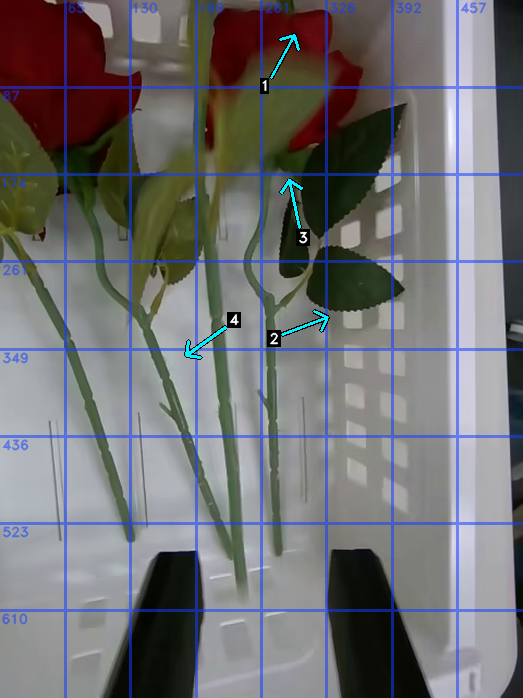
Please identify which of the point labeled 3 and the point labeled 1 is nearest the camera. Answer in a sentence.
The point labeled 1 is closest.
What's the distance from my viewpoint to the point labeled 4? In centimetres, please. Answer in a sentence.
That's 26.7 cm.
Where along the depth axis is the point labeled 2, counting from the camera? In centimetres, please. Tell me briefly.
Depth: 28.6 cm.
